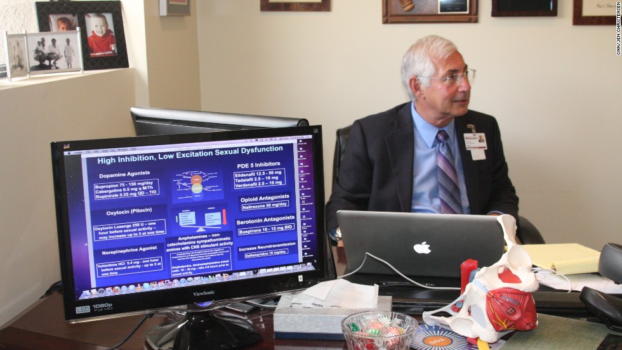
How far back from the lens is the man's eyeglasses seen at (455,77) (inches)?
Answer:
108.1
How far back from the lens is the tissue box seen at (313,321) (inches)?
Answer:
71.0
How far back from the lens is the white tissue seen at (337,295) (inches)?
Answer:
74.1
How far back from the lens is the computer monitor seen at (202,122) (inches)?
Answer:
81.9
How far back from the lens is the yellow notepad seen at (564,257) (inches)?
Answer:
81.1
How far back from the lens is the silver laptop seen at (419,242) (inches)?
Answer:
78.9
